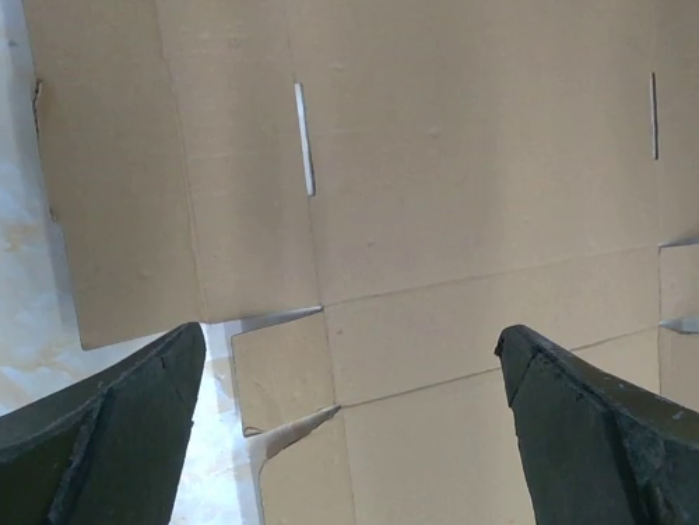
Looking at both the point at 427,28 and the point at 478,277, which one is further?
the point at 478,277

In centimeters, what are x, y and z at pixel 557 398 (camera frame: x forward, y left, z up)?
(10.9, -4.2, -2.7)

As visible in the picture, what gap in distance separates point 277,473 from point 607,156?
29.3 centimetres

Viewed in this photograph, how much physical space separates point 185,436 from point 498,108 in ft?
0.903

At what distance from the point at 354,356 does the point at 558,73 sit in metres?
0.221

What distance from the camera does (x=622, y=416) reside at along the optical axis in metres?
0.084

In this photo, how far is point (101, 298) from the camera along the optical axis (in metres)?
0.263

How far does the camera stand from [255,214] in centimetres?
28.6

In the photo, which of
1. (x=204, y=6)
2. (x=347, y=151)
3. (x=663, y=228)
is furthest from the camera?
(x=663, y=228)

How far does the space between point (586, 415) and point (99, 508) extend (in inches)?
3.31

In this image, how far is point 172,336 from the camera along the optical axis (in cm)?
13.3

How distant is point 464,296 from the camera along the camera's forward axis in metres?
0.335

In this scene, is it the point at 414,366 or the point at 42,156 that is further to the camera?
the point at 414,366

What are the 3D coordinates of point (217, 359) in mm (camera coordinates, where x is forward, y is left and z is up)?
(285, 69, -50)

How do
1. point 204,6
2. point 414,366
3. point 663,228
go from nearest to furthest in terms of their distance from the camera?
1. point 204,6
2. point 414,366
3. point 663,228

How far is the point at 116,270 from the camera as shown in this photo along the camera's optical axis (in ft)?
0.869

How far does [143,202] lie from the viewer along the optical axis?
0.267 m

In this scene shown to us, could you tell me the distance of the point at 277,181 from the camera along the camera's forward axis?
28.9cm

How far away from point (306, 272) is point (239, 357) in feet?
0.189

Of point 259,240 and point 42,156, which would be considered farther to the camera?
point 259,240

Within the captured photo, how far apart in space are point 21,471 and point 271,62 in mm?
251

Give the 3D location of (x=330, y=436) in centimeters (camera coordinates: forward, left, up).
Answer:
(31.0, 1.1, -9.9)

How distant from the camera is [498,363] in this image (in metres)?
0.347
